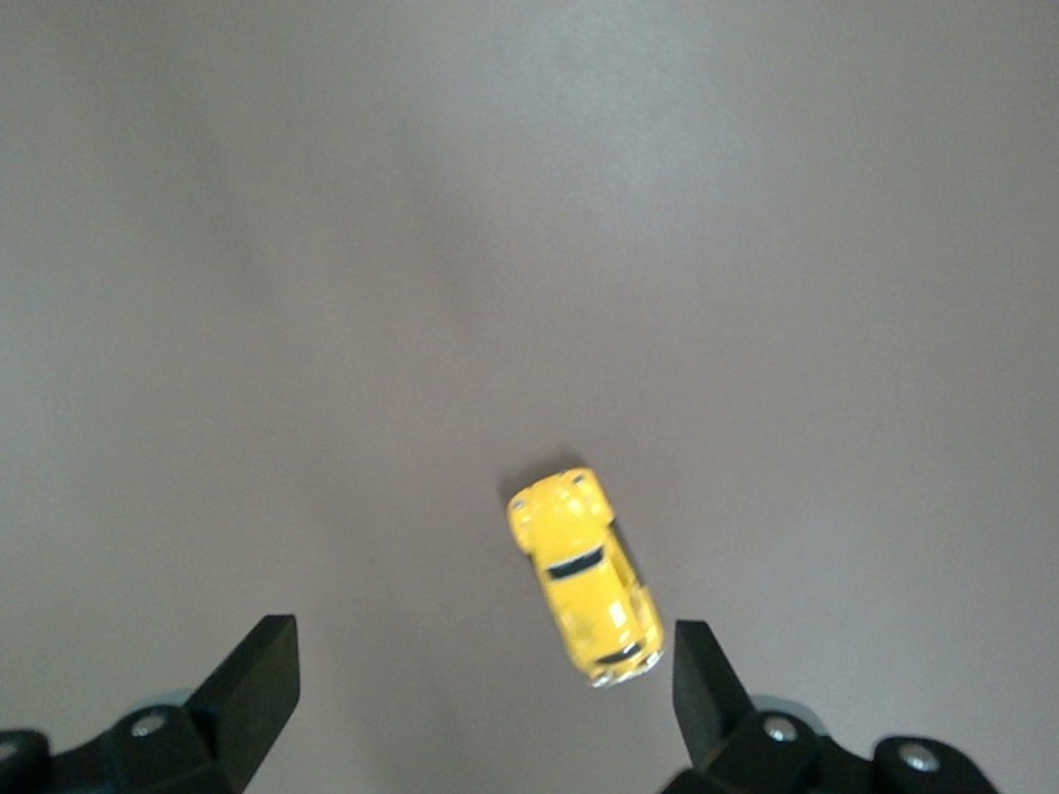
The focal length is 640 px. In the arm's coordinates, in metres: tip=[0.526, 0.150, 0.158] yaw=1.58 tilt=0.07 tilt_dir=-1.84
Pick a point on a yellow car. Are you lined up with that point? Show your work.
Yellow car: pixel (560, 516)
Spot straight below the gripper: (526, 497)
Gap right in the picture ≈ 0.016 m
Gap up in the picture ≈ -0.007 m
Picture right, in the arm's axes = (cos(yaw), sin(yaw)) = (cos(1.58), sin(1.58)) = (-0.009, 1.000)
Picture up, in the arm's axes = (-sin(yaw), cos(yaw)) = (-1.000, -0.009)
Move = gap right × picture right + gap up × picture up = 0.016 × (-0.009, 1.000) + (-0.007) × (-1.000, -0.009) = (0.007, 0.016) m
Target = tip + move = (0.526, 0.150) + (0.007, 0.016) = (0.533, 0.166) m
Length of the move = √(0.007² + 0.016²) = 0.017 m
Lined up (within 0.02 m)? 0.017 < 0.02, so yes
